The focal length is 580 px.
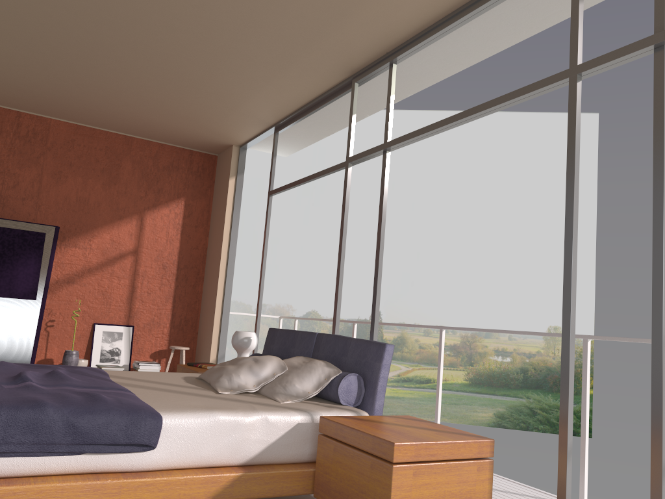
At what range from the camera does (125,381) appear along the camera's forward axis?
3554 mm

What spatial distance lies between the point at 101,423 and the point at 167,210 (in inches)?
204

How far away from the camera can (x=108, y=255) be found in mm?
6933

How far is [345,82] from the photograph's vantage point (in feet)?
16.6

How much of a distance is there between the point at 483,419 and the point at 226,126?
62.2 ft

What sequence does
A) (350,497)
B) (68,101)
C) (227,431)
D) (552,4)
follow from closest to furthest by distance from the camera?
(350,497) → (227,431) → (552,4) → (68,101)

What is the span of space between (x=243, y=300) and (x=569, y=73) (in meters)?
22.3

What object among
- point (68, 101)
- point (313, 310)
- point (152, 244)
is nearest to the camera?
point (68, 101)

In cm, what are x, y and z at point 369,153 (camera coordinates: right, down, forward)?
(29, -76, 456)

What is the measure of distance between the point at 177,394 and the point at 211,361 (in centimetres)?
379

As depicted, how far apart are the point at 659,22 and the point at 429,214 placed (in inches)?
837

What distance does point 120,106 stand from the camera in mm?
6180

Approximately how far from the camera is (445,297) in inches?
911

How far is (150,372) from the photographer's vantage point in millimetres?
4208

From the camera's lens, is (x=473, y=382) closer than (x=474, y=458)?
No

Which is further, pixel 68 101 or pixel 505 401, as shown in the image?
pixel 505 401

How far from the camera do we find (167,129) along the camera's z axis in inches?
269

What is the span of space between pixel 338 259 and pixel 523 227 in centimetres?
1982

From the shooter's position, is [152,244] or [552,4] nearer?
[552,4]

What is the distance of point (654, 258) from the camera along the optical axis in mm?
2480

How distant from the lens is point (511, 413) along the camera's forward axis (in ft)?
72.5

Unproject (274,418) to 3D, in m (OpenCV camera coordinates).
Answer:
(-0.29, 0.84, 2.85)

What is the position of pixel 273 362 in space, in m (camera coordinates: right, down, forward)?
(-0.37, 0.71, 3.62)
